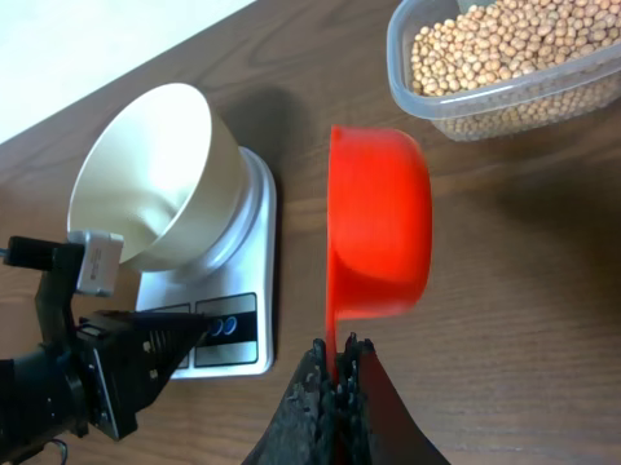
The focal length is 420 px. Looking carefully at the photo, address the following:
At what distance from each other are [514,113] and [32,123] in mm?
821

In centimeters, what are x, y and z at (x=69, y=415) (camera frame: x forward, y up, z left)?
(25.8, -11.1, 14.6)

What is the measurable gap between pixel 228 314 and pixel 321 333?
81mm

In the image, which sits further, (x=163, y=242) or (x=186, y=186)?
(x=186, y=186)

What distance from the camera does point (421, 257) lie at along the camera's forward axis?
0.09m

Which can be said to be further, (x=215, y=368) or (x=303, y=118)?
(x=303, y=118)

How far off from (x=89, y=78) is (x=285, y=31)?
0.36 metres

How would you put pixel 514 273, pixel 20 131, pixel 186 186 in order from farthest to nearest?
pixel 20 131
pixel 186 186
pixel 514 273

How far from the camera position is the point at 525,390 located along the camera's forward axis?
23.6 centimetres

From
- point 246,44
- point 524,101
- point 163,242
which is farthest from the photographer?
point 246,44

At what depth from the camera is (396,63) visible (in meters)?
0.28

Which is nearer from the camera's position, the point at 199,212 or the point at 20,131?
the point at 199,212

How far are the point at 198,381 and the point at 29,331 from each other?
0.989 feet

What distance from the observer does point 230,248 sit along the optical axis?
0.35 metres

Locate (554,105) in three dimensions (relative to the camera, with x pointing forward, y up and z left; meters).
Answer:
(0.252, 0.079, -0.151)

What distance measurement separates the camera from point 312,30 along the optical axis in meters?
0.46

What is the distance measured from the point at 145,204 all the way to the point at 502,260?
325 millimetres

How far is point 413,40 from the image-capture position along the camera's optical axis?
302 mm

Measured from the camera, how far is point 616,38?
0.758ft

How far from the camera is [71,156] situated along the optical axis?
25.52 inches

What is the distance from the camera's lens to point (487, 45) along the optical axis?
0.878 ft

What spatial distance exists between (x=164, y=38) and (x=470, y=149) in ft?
1.58

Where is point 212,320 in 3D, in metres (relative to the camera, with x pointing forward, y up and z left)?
(0.353, -0.074, 0.081)
